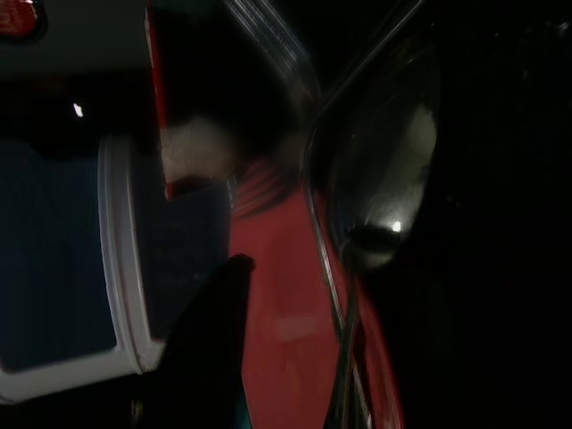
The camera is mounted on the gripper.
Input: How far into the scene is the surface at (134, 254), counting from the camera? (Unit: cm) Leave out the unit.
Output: 29.9
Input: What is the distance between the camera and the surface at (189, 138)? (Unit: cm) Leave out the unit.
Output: 21.5
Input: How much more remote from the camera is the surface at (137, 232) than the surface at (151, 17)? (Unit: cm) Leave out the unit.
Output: 9.7
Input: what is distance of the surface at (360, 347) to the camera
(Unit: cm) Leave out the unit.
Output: 8.7
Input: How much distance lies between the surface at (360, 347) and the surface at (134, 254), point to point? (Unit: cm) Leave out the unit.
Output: 25.7
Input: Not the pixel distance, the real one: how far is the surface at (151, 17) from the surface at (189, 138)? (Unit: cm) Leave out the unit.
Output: 7.0
